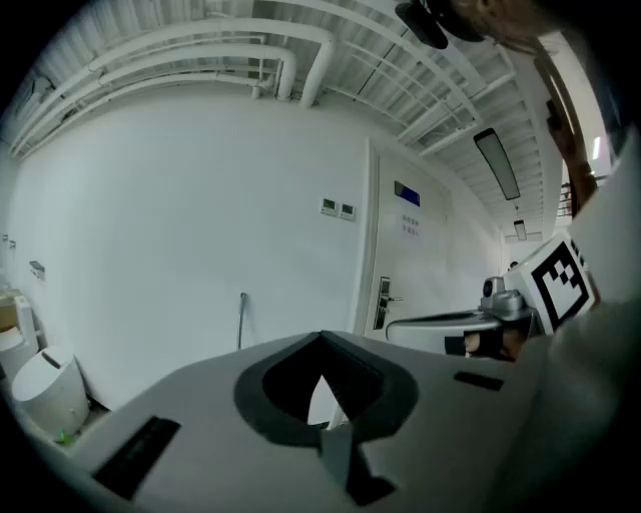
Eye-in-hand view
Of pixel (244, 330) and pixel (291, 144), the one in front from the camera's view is pixel (244, 330).
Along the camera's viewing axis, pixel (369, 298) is 33.8in out.
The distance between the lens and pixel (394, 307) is 36.4in.
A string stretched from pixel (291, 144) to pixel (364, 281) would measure 35.2in.
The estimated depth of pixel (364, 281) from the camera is 32.9in.
